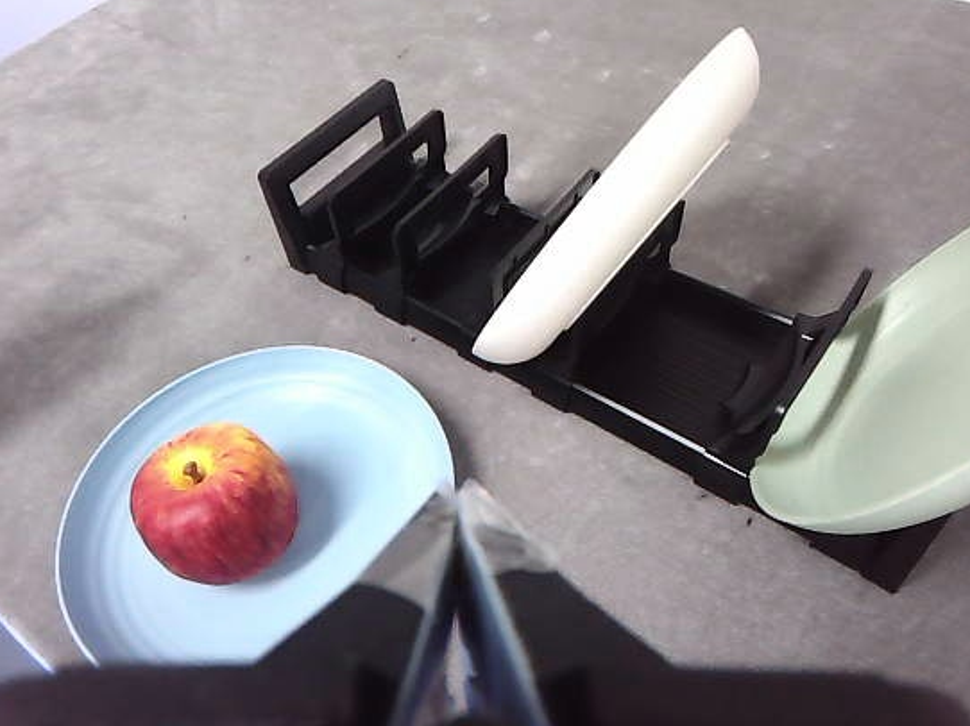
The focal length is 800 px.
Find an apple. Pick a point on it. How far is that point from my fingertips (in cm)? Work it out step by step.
Where the fingertips would meet: pixel (457, 508), depth ≈ 13.4 cm
Apple: pixel (212, 494), depth ≈ 35.9 cm
Forward = object depth - fingertip depth = 35.9 - 13.4 = 22.5 cm
Right of the fingertips ≈ -10.9 cm
Down from the fingertips ≈ 3.7 cm
Distance = √(forward² + right² + down²) = √(22.5² + (-10.9)² + 3.7²) = 25.3 cm
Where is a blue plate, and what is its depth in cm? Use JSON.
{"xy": [362, 444], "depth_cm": 44.2}
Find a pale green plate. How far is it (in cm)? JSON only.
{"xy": [895, 437], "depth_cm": 35.4}
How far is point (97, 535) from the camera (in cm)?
41.4
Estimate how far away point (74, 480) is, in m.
0.455
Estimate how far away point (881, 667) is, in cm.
35.0
